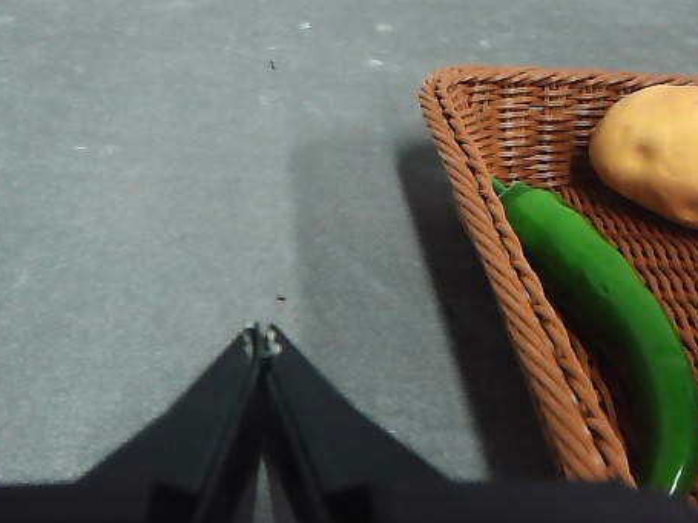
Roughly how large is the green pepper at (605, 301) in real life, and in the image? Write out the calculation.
Physical span: about 12.6 cm
Opposite edges: (552, 192), (695, 484)
Span in the image = sqrt((695 - 552)^2 + (484 - 192)^2) = 325 px
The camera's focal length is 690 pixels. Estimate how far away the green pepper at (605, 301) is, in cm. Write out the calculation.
Distance from the camera = focal length * physical span / span in the image = 690 * 12.6 / 325 = 26.8 cm
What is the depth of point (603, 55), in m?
0.543
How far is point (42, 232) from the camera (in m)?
0.335
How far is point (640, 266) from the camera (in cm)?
31.4
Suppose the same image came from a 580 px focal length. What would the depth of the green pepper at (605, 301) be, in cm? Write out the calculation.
Distance from the camera = focal length * physical span / span in the image = 580 * 12.6 / 325 = 22.5 cm
